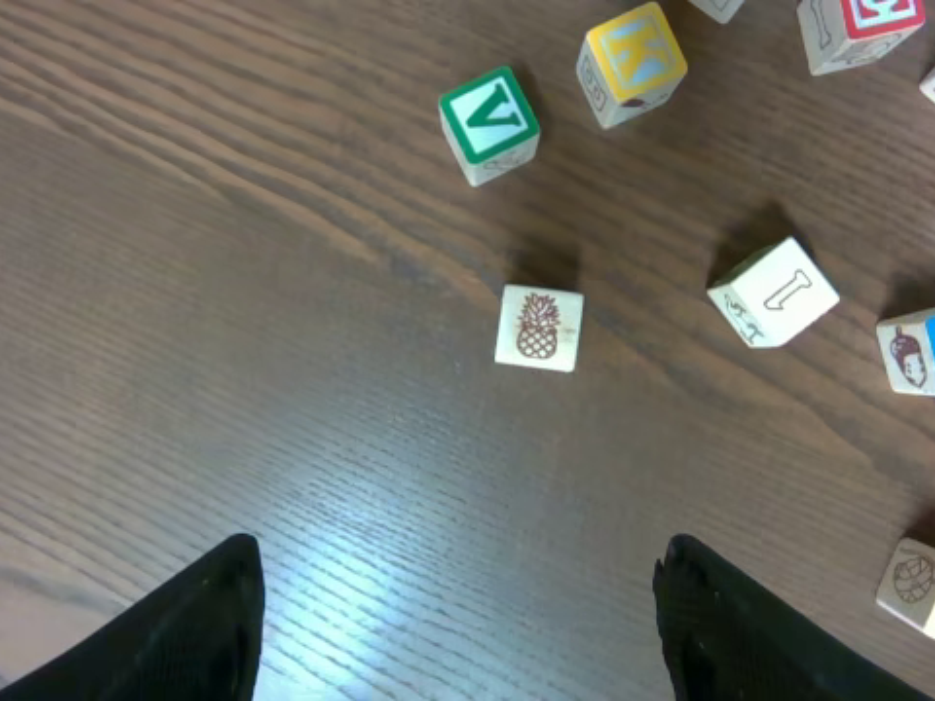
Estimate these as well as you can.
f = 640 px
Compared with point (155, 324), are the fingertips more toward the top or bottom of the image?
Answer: bottom
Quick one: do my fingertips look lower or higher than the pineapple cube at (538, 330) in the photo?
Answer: lower
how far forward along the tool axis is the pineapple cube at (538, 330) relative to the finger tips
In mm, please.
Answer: 146 mm
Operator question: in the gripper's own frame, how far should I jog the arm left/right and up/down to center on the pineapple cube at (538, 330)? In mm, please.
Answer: 32 mm right and 25 mm down
